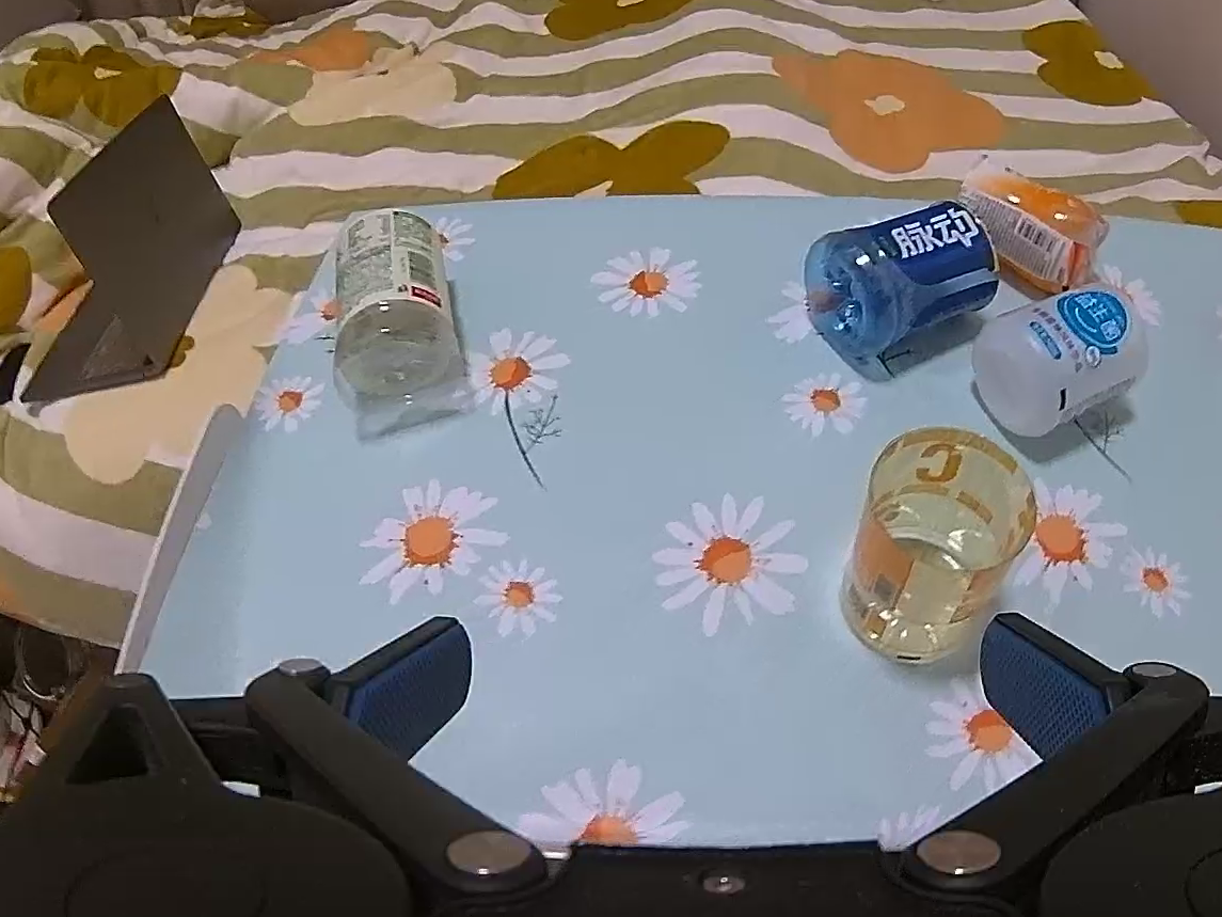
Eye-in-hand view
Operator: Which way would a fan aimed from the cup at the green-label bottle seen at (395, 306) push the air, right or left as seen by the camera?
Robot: left
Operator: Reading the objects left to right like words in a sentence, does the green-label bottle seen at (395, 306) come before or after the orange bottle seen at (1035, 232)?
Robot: before
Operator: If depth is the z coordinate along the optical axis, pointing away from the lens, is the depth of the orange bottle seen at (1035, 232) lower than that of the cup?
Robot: no
